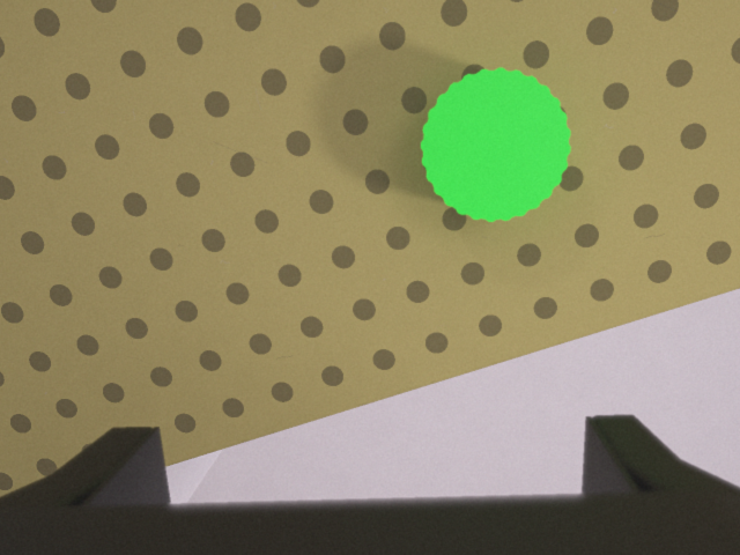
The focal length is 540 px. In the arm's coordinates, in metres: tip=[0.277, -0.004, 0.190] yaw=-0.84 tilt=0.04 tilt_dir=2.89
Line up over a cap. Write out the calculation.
Cap: pixel (495, 145)
Spot straight below the gripper: (406, 280)
Offset right in the image ≈ 0.036 m
Offset up in the image ≈ 0.059 m
Image right, in the arm's axes = (cos(yaw), sin(yaw)) = (cos(-0.84), sin(-0.84)) = (0.667, -0.745)
Image up, in the arm's axes = (-sin(yaw), cos(yaw)) = (0.745, 0.667)
Move = offset right × image right + offset up × image up = 0.036 × (0.667, -0.745) + 0.059 × (0.745, 0.667) = (0.068, 0.013) m
New position = tip + move = (0.277, -0.004) + (0.068, 0.013) = (0.345, 0.009) m
Distance to move = √(0.068² + 0.013²) = 0.069 m
Already lined up (within 0.02 m)? 0.069 ≥ 0.02, so no
